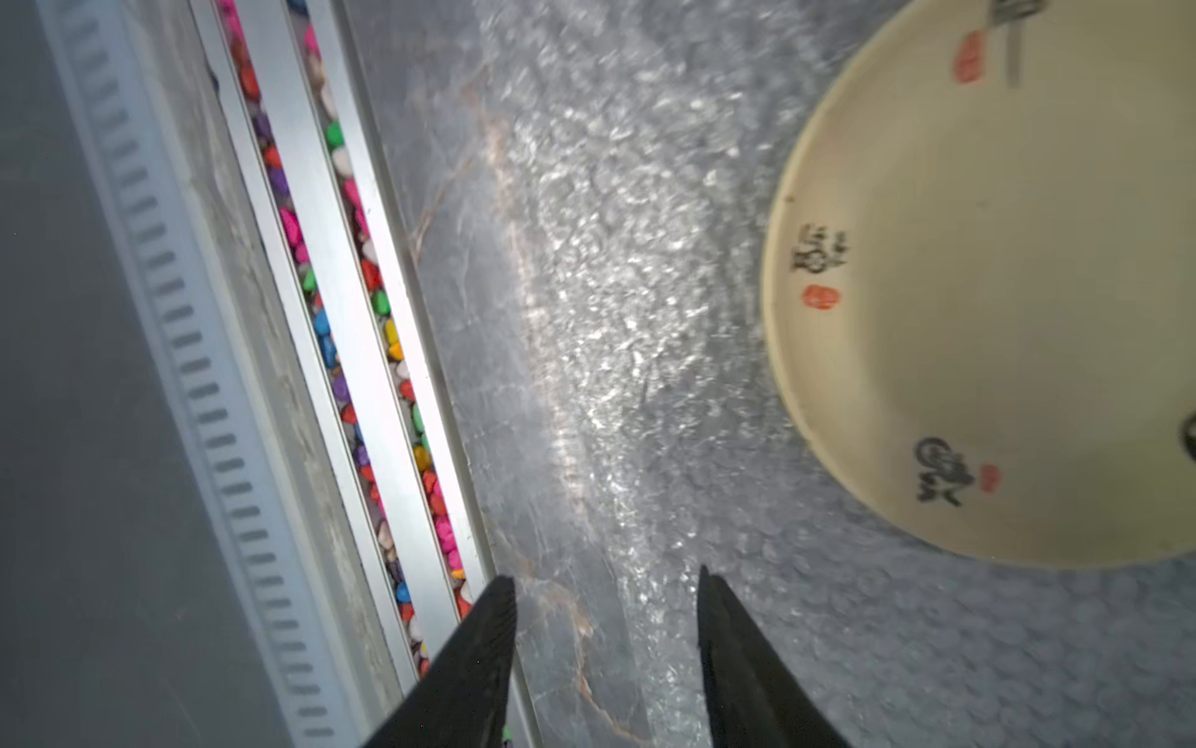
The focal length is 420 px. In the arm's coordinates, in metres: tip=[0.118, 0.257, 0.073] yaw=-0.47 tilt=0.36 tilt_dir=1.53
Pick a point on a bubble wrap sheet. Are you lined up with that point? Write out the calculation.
Bubble wrap sheet: at (592, 131)
Spot straight below the gripper: (623, 491)
Offset right in the picture: about -0.012 m
Offset up in the picture: about 0.116 m
Picture right, in the arm's axes = (cos(yaw), sin(yaw)) = (cos(-0.47), sin(-0.47)) = (0.892, -0.453)
Picture up, in the arm's axes = (-sin(yaw), cos(yaw)) = (0.453, 0.892)
Move = offset right * picture right + offset up * picture up = -0.012 * (0.892, -0.453) + 0.116 * (0.453, 0.892) = (0.042, 0.109) m
Target = tip + move = (0.118, 0.257) + (0.042, 0.109) = (0.160, 0.366) m
Length of the move = sqrt(0.042^2 + 0.109^2) = 0.117 m
Lined up (within 0.02 m)? 0.117 >= 0.02, so no
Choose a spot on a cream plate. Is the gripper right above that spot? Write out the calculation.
Cream plate: at (982, 245)
Spot straight below the gripper: (623, 491)
Offset right in the picture: about 0.105 m
Offset up in the picture: about 0.080 m
Picture right, in the arm's axes = (cos(yaw), sin(yaw)) = (cos(-0.47), sin(-0.47)) = (0.892, -0.453)
Picture up, in the arm's axes = (-sin(yaw), cos(yaw)) = (0.453, 0.892)
Move = offset right * picture right + offset up * picture up = 0.105 * (0.892, -0.453) + 0.080 * (0.453, 0.892) = (0.130, 0.024) m
Target = tip + move = (0.118, 0.257) + (0.130, 0.024) = (0.248, 0.281) m
Length of the move = sqrt(0.130^2 + 0.024^2) = 0.132 m
Lined up (within 0.02 m)? 0.132 >= 0.02, so no
